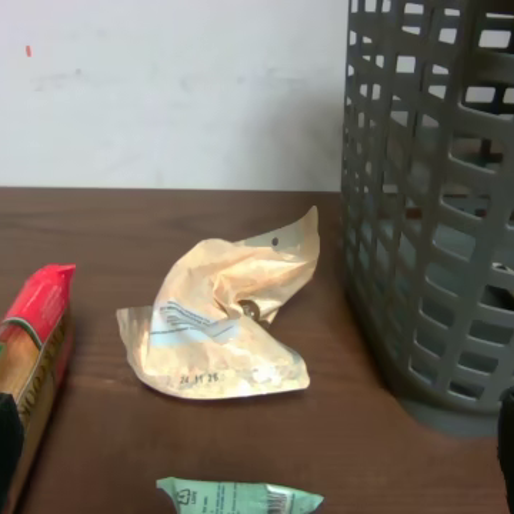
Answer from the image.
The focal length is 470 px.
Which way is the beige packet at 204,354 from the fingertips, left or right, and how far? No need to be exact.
21 millimetres to the left
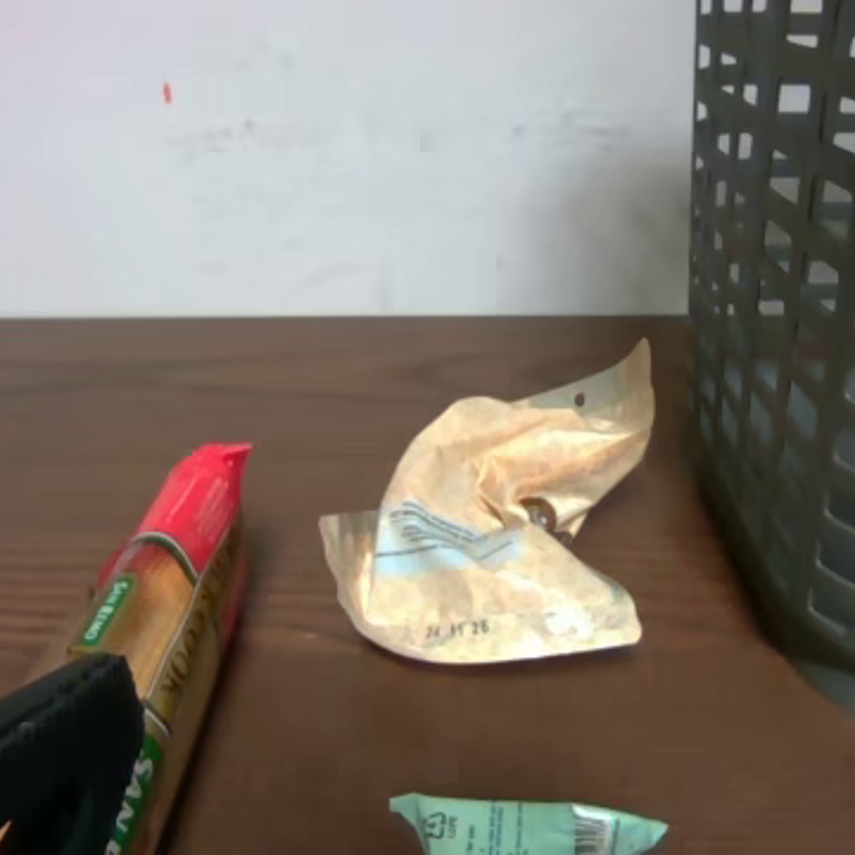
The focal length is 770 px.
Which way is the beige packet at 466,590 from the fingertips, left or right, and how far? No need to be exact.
13 millimetres to the left
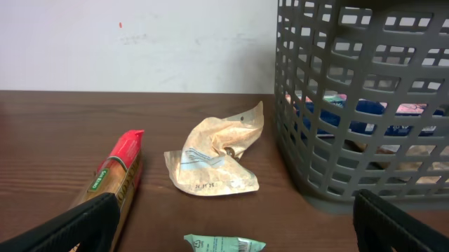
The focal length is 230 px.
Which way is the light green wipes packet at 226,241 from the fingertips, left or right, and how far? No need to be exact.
2 millimetres to the right
